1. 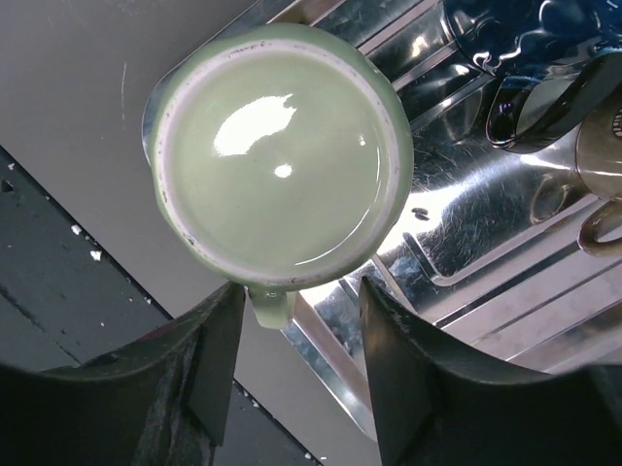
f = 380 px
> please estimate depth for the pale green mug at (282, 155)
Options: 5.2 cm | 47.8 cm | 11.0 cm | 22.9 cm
11.0 cm
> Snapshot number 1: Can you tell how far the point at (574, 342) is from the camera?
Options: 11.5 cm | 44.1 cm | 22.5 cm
22.5 cm
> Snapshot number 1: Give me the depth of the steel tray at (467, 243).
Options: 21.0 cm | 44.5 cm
21.0 cm
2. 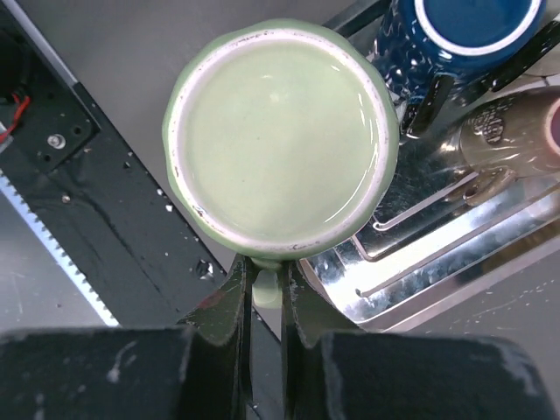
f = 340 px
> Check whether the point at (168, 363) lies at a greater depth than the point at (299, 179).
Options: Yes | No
No
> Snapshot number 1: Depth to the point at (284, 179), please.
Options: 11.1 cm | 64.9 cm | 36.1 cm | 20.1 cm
11.1 cm
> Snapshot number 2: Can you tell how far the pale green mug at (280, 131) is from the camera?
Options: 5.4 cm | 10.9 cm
10.9 cm
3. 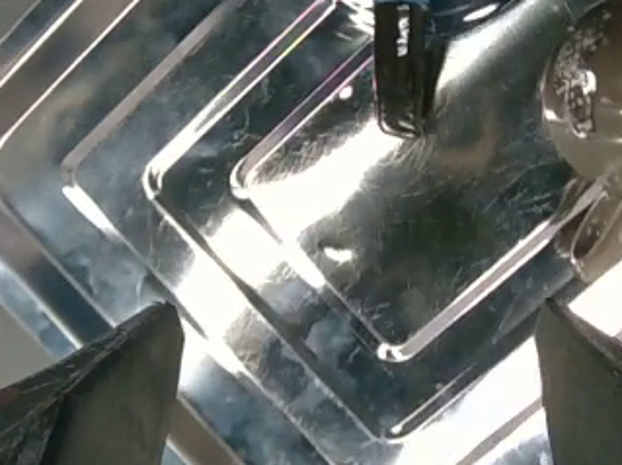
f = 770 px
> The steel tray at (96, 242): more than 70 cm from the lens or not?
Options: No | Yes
No
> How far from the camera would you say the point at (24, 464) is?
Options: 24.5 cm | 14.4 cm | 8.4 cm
8.4 cm
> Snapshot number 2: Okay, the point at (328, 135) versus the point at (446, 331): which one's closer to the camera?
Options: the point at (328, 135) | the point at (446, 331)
the point at (328, 135)
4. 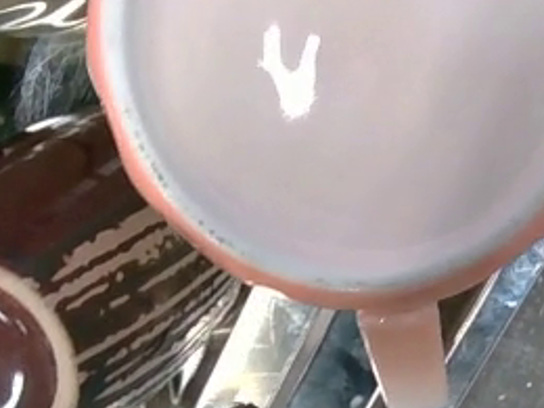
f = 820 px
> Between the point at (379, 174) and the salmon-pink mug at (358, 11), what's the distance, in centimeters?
2.3 cm
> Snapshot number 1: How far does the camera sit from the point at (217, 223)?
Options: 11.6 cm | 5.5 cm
11.6 cm
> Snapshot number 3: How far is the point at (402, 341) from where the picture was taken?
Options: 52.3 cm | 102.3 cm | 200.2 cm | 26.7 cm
26.7 cm
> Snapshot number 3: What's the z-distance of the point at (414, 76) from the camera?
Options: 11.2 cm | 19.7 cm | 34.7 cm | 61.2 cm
19.7 cm
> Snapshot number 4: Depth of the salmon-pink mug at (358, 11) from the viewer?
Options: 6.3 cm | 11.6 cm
11.6 cm
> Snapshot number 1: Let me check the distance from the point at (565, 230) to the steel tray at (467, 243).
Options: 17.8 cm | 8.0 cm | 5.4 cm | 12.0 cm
5.4 cm
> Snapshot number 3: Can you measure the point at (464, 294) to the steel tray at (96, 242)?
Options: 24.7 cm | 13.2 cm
13.2 cm
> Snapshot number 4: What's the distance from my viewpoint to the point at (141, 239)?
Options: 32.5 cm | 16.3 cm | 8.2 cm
16.3 cm
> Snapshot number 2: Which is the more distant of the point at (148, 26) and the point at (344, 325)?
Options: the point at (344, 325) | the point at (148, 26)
the point at (148, 26)
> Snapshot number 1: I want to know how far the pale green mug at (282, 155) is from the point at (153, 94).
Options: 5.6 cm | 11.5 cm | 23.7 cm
11.5 cm
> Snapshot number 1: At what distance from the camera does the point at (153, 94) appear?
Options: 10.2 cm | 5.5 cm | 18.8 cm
18.8 cm
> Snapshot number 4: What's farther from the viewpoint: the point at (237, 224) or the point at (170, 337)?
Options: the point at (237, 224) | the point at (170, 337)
the point at (170, 337)
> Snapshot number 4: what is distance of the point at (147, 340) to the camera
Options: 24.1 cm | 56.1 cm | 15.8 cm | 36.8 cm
15.8 cm
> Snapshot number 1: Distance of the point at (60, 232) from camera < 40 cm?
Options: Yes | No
Yes
